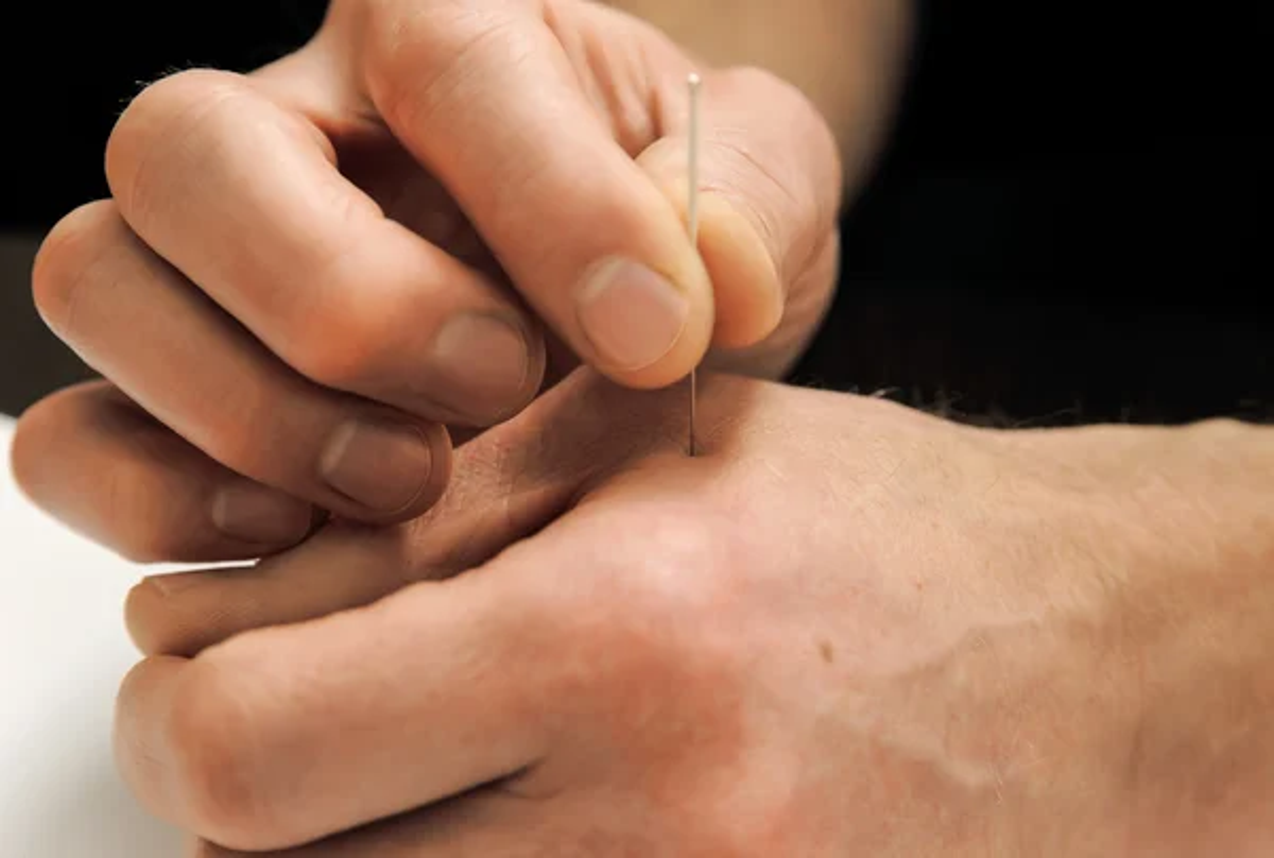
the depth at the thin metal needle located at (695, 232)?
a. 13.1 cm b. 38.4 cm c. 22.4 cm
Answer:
c
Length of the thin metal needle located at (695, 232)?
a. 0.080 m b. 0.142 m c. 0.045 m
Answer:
c
